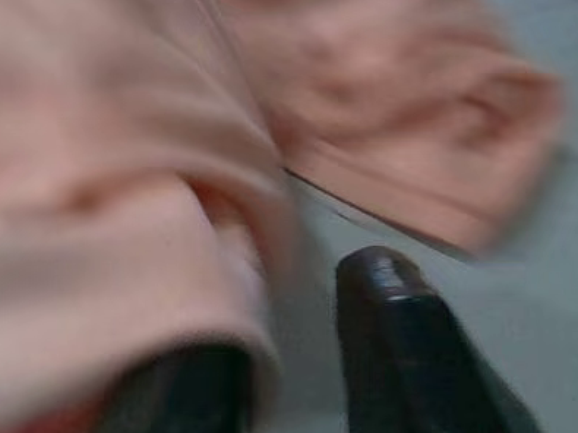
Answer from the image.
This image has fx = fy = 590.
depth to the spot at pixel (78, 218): 0.08 meters.
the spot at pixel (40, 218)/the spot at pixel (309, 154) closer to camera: The spot at pixel (40, 218).
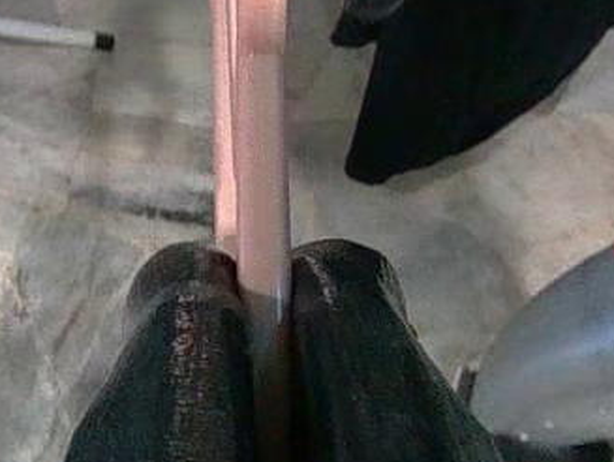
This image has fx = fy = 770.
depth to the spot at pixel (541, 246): 0.97 meters.
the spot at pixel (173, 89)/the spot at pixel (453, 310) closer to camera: The spot at pixel (453, 310).
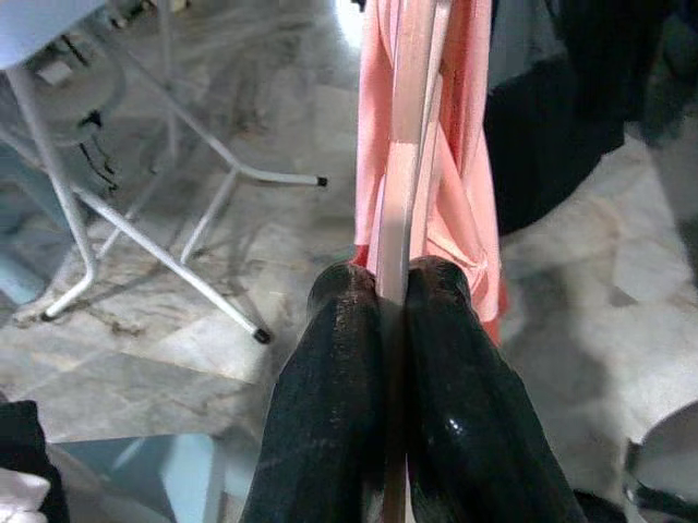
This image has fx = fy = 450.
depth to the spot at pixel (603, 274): 0.94 meters.
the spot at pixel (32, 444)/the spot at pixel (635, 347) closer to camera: The spot at pixel (32, 444).
